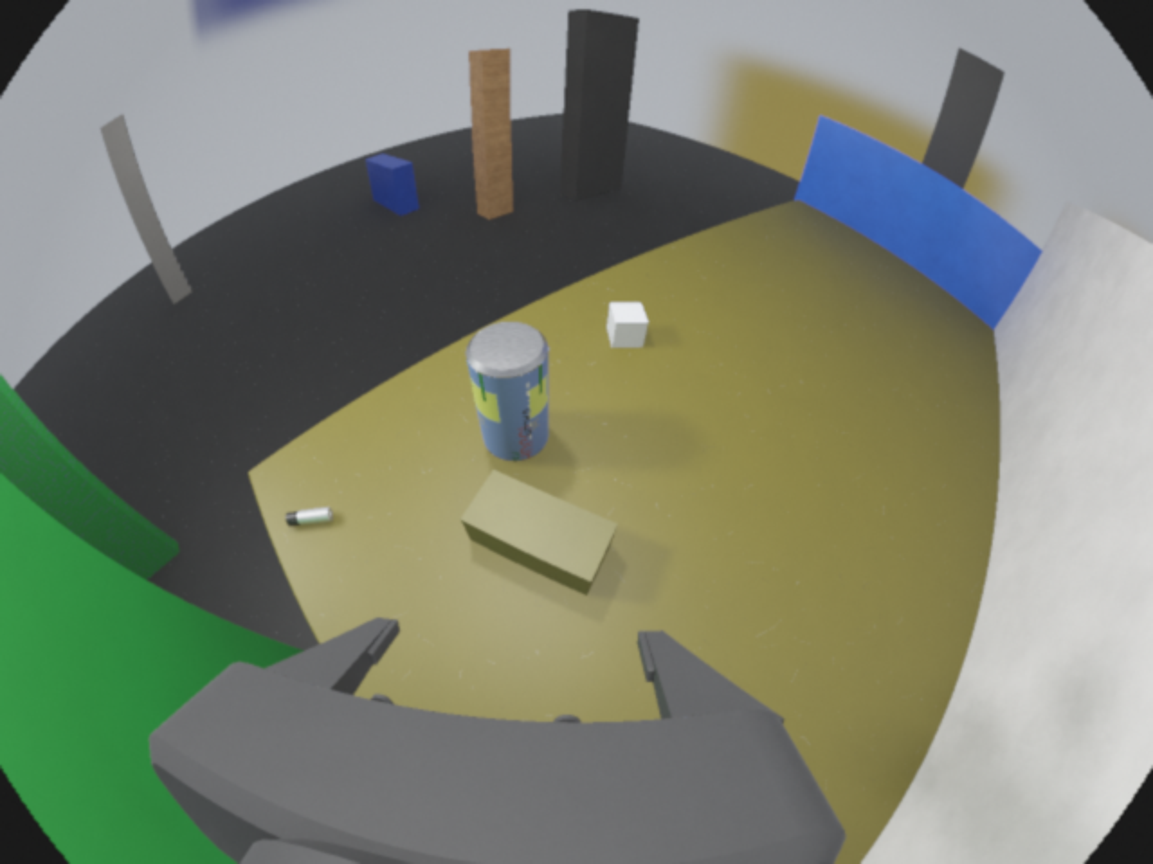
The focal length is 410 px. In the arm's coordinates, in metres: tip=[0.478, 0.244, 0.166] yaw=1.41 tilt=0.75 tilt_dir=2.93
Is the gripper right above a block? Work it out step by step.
Block: at (539, 531)
Spot straight below the gripper: (538, 675)
Gap right in the picture ≈ -0.002 m
Gap up in the picture ≈ 0.107 m
Picture right, in the arm's axes = (cos(yaw), sin(yaw)) = (cos(1.41), sin(1.41)) = (0.160, 0.987)
Picture up, in the arm's axes = (-sin(yaw), cos(yaw)) = (-0.987, 0.160)
Move = gap right * picture right + gap up * picture up = -0.002 * (0.160, 0.987) + 0.107 * (-0.987, 0.160) = (-0.106, 0.015) m
Goal = tip + move = (0.478, 0.244) + (-0.106, 0.015) = (0.372, 0.259) m
Distance to move = sqrt((-0.106)^2 + 0.015^2) = 0.107 m
Lined up (within 0.02 m)? 0.107 >= 0.02, so no
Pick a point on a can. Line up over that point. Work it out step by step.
Can: at (510, 389)
Spot straight below the gripper: (538, 675)
Gap right in the picture ≈ -0.028 m
Gap up in the picture ≈ 0.196 m
Picture right, in the arm's axes = (cos(yaw), sin(yaw)) = (cos(1.41), sin(1.41)) = (0.160, 0.987)
Picture up, in the arm's axes = (-sin(yaw), cos(yaw)) = (-0.987, 0.160)
Move = gap right * picture right + gap up * picture up = -0.028 * (0.160, 0.987) + 0.196 * (-0.987, 0.160) = (-0.198, 0.004) m
Goal = tip + move = (0.478, 0.244) + (-0.198, 0.004) = (0.280, 0.248) m
Distance to move = sqrt((-0.198)^2 + 0.004^2) = 0.198 m
Lined up to begin with (within 0.02 m)? 0.198 >= 0.02, so no
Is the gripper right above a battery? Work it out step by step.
Battery: at (308, 517)
Spot straight below the gripper: (538, 675)
Gap right in the picture ≈ -0.225 m
Gap up in the picture ≈ 0.114 m
Picture right, in the arm's axes = (cos(yaw), sin(yaw)) = (cos(1.41), sin(1.41)) = (0.160, 0.987)
Picture up, in the arm's axes = (-sin(yaw), cos(yaw)) = (-0.987, 0.160)
Move = gap right * picture right + gap up * picture up = -0.225 * (0.160, 0.987) + 0.114 * (-0.987, 0.160) = (-0.149, -0.204) m
Goal = tip + move = (0.478, 0.244) + (-0.149, -0.204) = (0.329, 0.040) m
Distance to move = sqrt((-0.149)^2 + (-0.204)^2) = 0.253 m
Lined up (within 0.02 m)? 0.253 >= 0.02, so no
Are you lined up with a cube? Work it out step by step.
Cube: at (627, 324)
Spot straight below the gripper: (538, 675)
Gap right in the picture ≈ 0.087 m
Gap up in the picture ≈ 0.372 m
Picture right, in the arm's axes = (cos(yaw), sin(yaw)) = (cos(1.41), sin(1.41)) = (0.160, 0.987)
Picture up, in the arm's axes = (-sin(yaw), cos(yaw)) = (-0.987, 0.160)
Move = gap right * picture right + gap up * picture up = 0.087 * (0.160, 0.987) + 0.372 * (-0.987, 0.160) = (-0.353, 0.145) m
Goal = tip + move = (0.478, 0.244) + (-0.353, 0.145) = (0.125, 0.389) m
Distance to move = sqrt((-0.353)^2 + 0.145^2) = 0.382 m
Lined up (within 0.02 m)? 0.382 >= 0.02, so no
